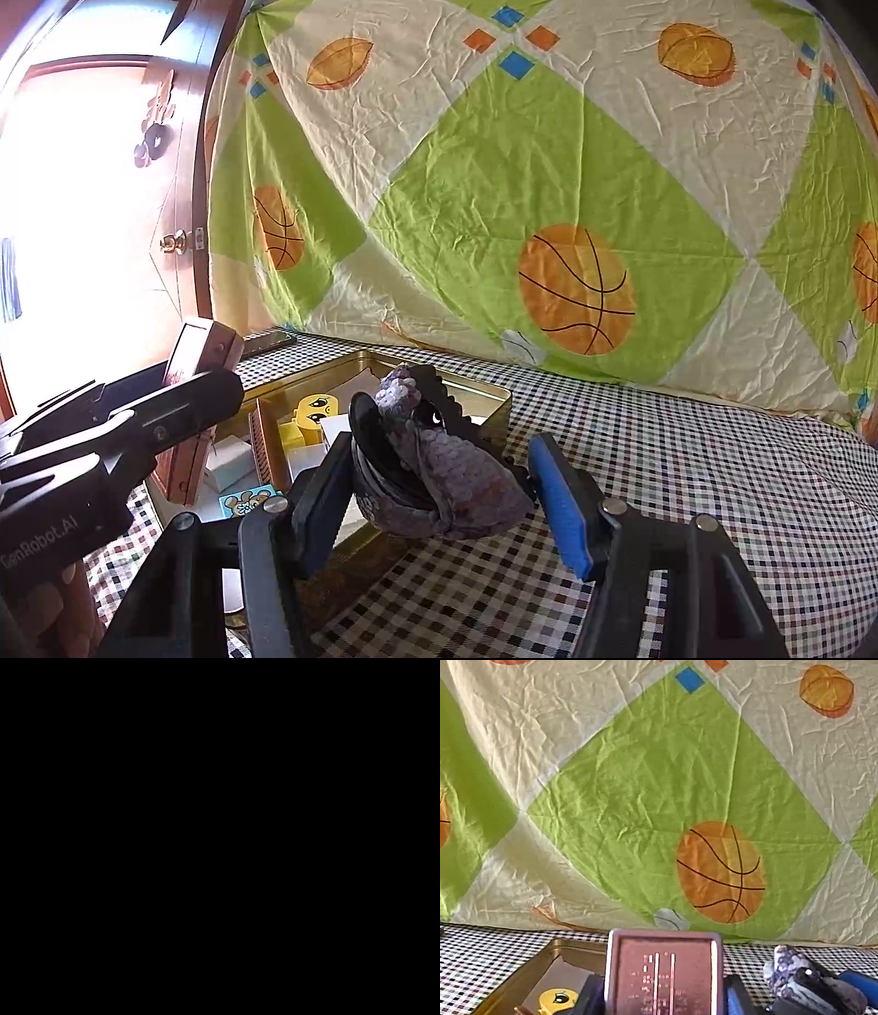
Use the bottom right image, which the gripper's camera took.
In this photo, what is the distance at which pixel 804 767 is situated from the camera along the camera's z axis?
0.500m

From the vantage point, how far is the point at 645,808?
0.469m

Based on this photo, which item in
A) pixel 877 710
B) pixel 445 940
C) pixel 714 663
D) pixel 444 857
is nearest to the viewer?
pixel 445 940

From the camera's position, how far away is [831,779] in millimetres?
507

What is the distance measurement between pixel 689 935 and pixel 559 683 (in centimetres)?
46.7

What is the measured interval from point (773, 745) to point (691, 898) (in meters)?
0.289

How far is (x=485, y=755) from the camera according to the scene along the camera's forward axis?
0.444 meters

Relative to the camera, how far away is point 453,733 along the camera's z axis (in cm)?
43.4

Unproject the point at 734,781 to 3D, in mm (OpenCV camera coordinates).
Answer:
(116, -91, 483)

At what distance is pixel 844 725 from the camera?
20.07 inches

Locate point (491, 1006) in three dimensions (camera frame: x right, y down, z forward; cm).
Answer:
(-14.0, 13.1, 20.4)

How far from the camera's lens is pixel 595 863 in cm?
47.6

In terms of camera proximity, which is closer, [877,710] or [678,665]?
[678,665]

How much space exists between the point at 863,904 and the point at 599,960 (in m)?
0.511

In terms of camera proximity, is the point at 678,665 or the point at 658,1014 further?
the point at 678,665

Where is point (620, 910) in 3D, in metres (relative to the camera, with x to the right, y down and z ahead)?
(-0.062, 0.117, 0.497)

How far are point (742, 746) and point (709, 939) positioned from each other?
43.5 cm

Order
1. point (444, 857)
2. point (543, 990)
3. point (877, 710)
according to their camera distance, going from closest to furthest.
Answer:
point (543, 990) → point (444, 857) → point (877, 710)

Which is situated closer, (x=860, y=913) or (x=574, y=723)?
(x=574, y=723)

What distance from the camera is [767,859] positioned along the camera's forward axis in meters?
0.496

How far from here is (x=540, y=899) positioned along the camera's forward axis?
478 mm

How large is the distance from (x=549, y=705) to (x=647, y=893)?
334 mm

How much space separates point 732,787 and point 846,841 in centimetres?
24.4
